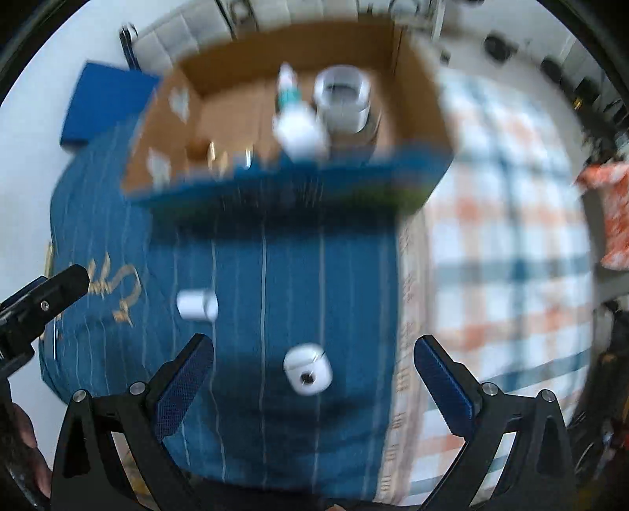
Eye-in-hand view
distance from camera to the white roll at 301,136: 216mm.
depth of point 457,304: 227mm.
point 410,332 observed depth: 234mm.
